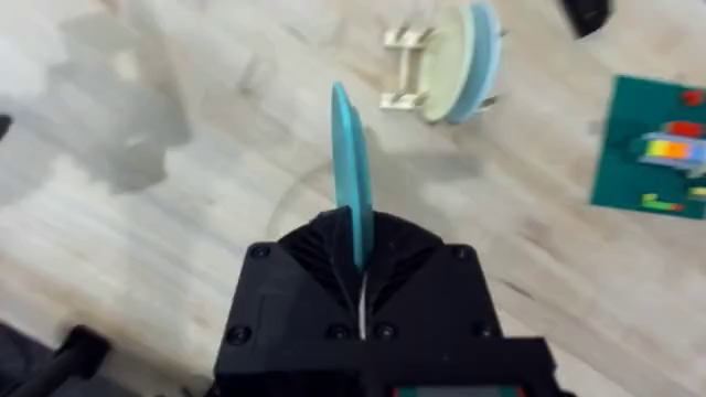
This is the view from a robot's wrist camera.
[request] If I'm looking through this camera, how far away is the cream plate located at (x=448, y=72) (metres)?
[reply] roughly 0.41 m
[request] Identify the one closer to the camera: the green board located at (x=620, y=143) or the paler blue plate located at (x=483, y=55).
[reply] the paler blue plate
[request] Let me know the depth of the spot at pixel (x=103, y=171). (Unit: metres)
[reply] roughly 0.45 m
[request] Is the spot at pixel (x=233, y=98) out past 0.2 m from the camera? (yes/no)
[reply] yes
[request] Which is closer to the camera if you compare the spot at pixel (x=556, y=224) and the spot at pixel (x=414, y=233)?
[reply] the spot at pixel (x=414, y=233)
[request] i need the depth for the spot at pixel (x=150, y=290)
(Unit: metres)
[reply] roughly 0.47 m
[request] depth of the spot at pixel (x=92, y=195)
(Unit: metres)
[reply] roughly 0.45 m
